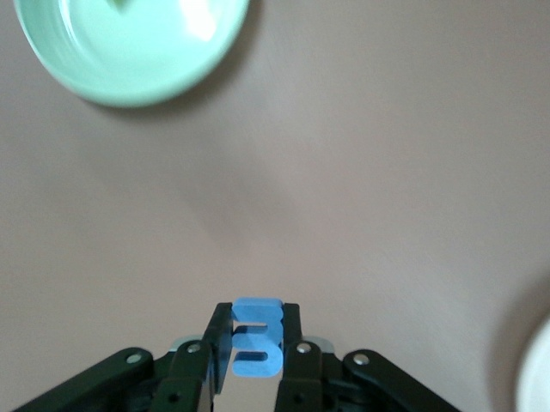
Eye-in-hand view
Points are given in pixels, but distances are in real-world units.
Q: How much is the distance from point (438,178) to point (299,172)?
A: Roughly 0.110 m
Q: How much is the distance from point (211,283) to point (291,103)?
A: Roughly 0.166 m
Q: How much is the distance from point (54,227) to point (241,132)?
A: Roughly 0.191 m
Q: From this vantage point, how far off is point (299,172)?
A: Roughly 0.274 m
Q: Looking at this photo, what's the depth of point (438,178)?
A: Roughly 0.263 m
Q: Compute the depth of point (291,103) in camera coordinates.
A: Roughly 0.273 m
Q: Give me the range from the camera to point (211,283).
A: Roughly 0.285 m
